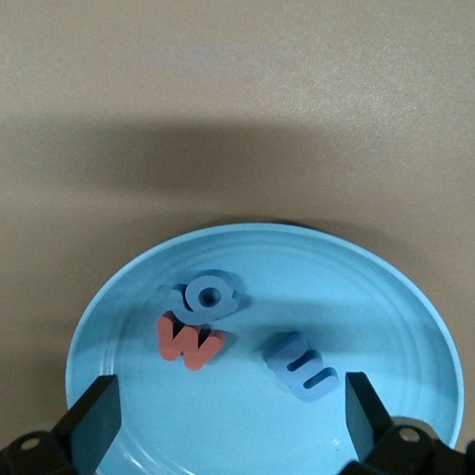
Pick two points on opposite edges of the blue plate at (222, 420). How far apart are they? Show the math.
Actual size ≈ 18.1 cm
Edge pixels: (70, 349), (455, 349)
Apparent size = 455 − 70 = 385 px
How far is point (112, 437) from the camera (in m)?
0.141
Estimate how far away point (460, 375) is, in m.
0.175
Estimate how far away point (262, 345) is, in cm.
20.1
